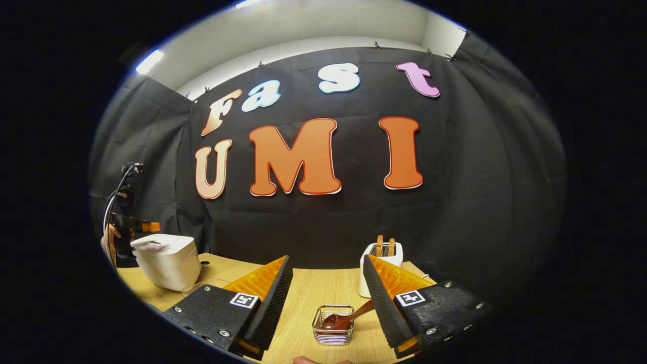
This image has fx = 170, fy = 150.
Input: Please estimate how far pixel (288, 111) lies from the counter at (313, 293).
Output: The counter at (313, 293) lies at a distance from pixel (288, 111) of about 76.7 cm.
Input: Between pixel (272, 230) and pixel (428, 139), what's the distance?
Output: The Euclidean distance from pixel (272, 230) to pixel (428, 139) measures 74.1 cm.
Input: Give me the range from the camera to the counter at (313, 293).
Output: The depth of the counter at (313, 293) is 41.2 cm.
